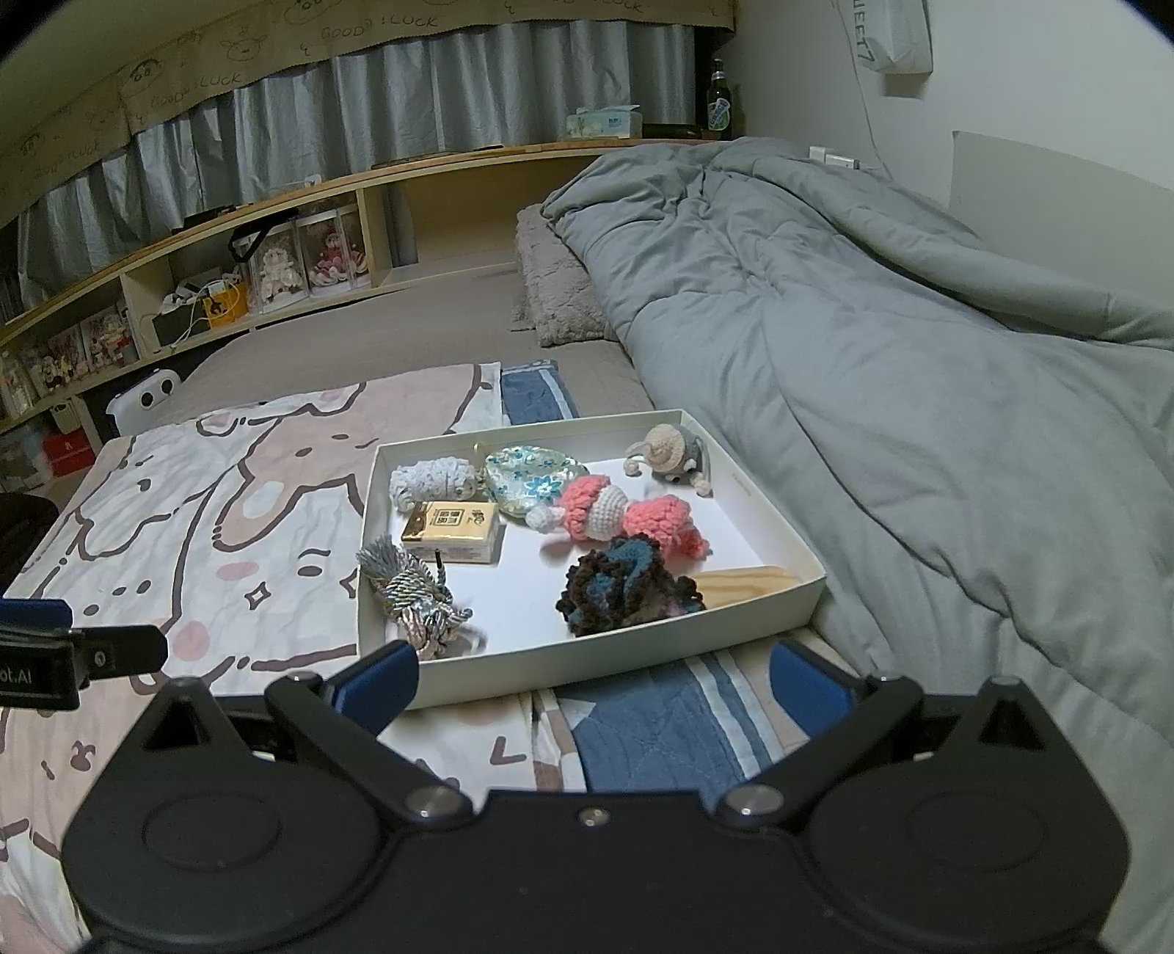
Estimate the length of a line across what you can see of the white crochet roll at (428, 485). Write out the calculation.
Real span ≈ 8.4 cm
Opposite edges: (389, 497), (478, 471)
Span in the image = √((478 - 389)² + (497 - 471)²) = 93 px
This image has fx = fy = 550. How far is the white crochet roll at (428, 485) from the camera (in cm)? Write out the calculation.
Distance from the camera = focal length × real span / span in the image = 550 × 8.4 / 93 = 49.7 cm
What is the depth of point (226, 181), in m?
1.09
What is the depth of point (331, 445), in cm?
61.4
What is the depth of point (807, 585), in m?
0.35
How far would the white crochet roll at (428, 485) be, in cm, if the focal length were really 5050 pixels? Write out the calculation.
Distance from the camera = focal length × real span / span in the image = 5050 × 8.4 / 93 = 456.1 cm
